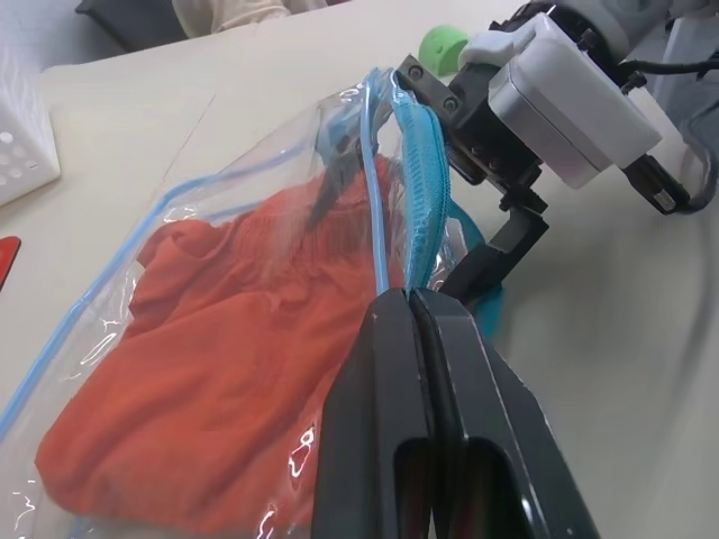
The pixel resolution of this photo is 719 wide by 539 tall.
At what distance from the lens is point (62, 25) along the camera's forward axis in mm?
799

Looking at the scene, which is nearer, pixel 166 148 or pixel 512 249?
pixel 512 249

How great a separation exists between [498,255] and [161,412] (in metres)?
0.162

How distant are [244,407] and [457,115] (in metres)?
0.143

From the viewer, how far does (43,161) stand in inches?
17.40

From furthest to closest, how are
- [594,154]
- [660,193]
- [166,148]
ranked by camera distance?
1. [166,148]
2. [660,193]
3. [594,154]

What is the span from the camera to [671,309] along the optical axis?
20.2cm

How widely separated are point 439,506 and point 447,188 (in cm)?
7.1

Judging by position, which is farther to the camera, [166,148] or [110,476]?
[166,148]

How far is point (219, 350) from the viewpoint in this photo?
0.606 ft

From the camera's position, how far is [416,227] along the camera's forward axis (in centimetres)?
10.0

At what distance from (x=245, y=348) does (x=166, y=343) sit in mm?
40

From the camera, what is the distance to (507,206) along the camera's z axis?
0.676ft

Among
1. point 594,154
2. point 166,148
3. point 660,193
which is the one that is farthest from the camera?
point 166,148

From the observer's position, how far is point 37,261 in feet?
1.226

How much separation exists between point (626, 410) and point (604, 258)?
83 mm

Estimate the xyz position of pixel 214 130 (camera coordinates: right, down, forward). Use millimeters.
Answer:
(-151, -147, 459)

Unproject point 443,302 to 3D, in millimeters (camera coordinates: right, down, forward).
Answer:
(15, 6, 81)

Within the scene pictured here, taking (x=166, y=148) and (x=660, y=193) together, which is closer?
(x=660, y=193)

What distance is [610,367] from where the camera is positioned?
191 millimetres

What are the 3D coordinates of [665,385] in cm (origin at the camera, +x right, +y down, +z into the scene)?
(12.6, 4.7, 18.0)

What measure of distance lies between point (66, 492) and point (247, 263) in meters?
0.119

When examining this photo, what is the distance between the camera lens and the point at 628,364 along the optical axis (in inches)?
7.47
